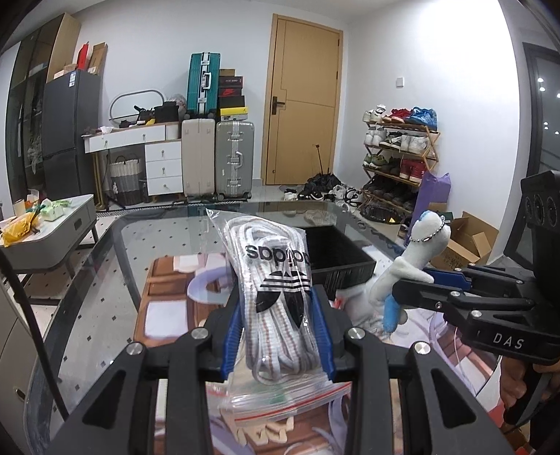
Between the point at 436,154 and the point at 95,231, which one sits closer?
the point at 95,231

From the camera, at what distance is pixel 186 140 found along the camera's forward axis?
5.607ft

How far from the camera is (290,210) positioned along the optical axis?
0.718 metres

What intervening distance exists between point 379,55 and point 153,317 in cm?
269.8

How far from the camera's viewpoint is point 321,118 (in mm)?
2469

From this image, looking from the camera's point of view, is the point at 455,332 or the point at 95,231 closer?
the point at 455,332

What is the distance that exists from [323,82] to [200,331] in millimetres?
2895

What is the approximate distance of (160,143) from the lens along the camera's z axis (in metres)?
1.655

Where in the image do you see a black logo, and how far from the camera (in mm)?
(276, 294), 107 mm

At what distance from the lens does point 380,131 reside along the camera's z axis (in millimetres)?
1629

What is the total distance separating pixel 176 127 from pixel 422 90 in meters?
2.141

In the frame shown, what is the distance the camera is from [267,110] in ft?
7.352

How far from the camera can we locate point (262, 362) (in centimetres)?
9.0

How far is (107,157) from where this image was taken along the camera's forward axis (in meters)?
1.724

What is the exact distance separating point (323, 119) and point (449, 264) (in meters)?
2.167

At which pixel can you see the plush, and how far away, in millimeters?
(408, 268), 144 millimeters

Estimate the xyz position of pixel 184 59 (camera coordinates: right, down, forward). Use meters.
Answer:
(-0.985, -1.750, 1.679)

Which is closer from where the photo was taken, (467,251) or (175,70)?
(467,251)

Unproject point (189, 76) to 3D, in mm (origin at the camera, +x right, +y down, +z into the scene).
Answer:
(-775, -1305, 1494)
